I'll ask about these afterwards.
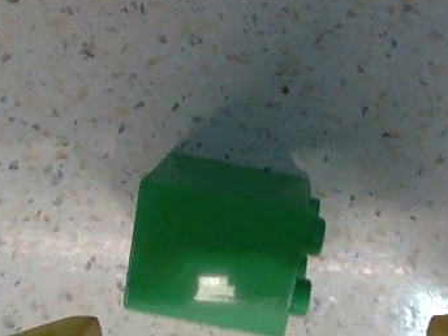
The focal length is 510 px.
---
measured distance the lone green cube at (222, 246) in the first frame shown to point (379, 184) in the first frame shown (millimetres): 51
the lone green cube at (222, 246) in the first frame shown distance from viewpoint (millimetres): 114
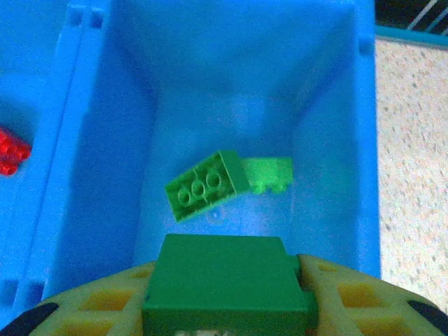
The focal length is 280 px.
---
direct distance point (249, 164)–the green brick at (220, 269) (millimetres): 139
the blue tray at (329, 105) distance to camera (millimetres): 171
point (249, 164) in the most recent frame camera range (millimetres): 207
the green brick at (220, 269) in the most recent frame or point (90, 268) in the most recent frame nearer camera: green brick at (220, 269) in the most recent frame
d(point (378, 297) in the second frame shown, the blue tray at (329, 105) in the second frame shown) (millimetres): 132
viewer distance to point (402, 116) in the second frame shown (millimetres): 256
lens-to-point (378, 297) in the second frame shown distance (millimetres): 64
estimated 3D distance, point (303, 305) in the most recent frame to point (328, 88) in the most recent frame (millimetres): 147
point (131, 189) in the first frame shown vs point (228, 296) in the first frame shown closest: point (228, 296) in the first frame shown
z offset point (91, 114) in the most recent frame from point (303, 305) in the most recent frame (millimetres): 72
